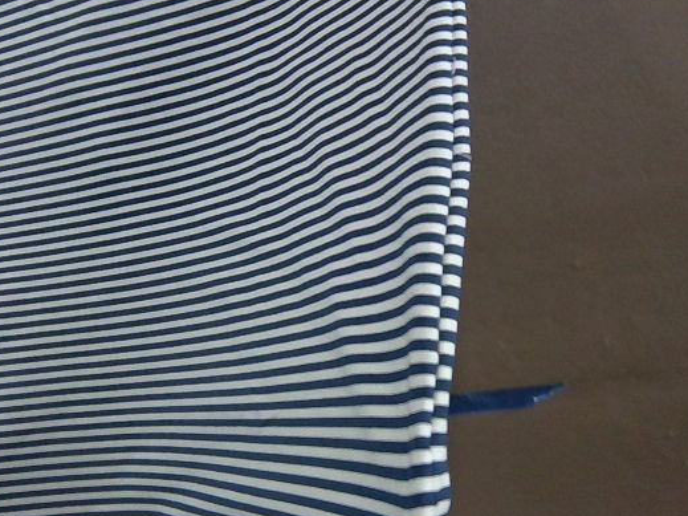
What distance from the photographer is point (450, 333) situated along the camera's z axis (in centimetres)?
19.2

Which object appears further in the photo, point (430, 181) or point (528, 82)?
point (528, 82)

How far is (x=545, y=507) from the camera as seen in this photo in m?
0.284

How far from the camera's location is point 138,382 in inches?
9.48

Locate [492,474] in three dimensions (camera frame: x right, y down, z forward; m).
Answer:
(0.070, 0.102, 0.288)

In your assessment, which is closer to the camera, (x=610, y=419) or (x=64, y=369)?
(x=64, y=369)

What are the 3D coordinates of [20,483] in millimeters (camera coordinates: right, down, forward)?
(-127, 88, 245)

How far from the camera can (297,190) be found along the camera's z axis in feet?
0.763

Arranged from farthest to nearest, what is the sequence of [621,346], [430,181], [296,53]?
[621,346] → [296,53] → [430,181]

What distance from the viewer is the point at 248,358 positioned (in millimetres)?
228

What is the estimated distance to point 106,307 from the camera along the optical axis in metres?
0.249

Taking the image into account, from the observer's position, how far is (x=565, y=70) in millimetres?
266

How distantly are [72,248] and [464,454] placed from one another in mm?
198

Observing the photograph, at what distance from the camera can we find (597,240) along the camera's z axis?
268mm

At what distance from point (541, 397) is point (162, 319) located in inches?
6.67

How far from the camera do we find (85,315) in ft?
0.821

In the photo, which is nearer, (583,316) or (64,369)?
(64,369)

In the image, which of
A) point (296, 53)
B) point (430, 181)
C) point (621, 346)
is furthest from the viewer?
point (621, 346)

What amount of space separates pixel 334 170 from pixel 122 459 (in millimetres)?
136

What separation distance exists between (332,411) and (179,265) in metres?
0.088

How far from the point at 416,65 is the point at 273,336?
11.0cm

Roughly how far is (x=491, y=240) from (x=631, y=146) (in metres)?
0.072

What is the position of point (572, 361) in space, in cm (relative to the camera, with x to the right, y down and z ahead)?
(10.3, 4.7, 27.5)
